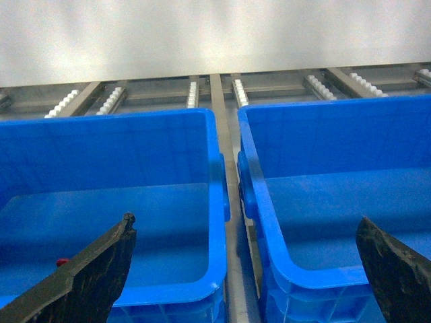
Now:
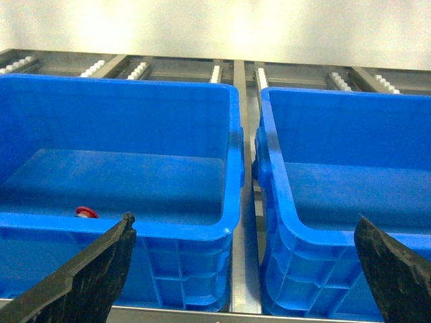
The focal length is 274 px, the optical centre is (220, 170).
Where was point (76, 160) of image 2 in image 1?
[54, 204]
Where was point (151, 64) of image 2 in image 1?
[127, 88]
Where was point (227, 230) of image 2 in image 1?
[214, 285]
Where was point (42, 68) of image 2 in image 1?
[13, 104]
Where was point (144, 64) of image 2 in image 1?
[119, 89]
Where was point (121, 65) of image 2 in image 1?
[96, 93]
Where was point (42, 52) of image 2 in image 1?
[11, 89]
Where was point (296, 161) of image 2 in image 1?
[284, 175]
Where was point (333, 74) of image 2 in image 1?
[309, 77]
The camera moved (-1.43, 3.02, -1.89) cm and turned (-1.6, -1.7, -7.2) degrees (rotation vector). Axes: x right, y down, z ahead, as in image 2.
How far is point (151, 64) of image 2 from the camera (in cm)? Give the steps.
Match in image 1: (127, 88)
Lens distortion: small
With the camera's turn undone = (127, 88) rotated by (1.6, 1.7, 7.2) degrees = (147, 70)
Shift in y = 70 − 64 = 6 px, too small to triangulate
Depth ≈ 103.2 cm
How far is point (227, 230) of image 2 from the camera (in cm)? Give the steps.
Match in image 1: (214, 285)
Lens distortion: small
With the camera's turn undone = (214, 285) rotated by (1.6, 1.7, 7.2) degrees = (208, 275)
Shift in y = 275 − 230 = 45 px
Pixels from centre = 275 − 170 = 105 px
Depth = (focal length × move down − pixels from centre × move ahead) ÷ shift = (274 × 3.02 − 105 × (-1.89)) ÷ 45 = (827.48 − (-198.45)) ÷ 45 = 1025.93 ÷ 45 = 22.8 cm
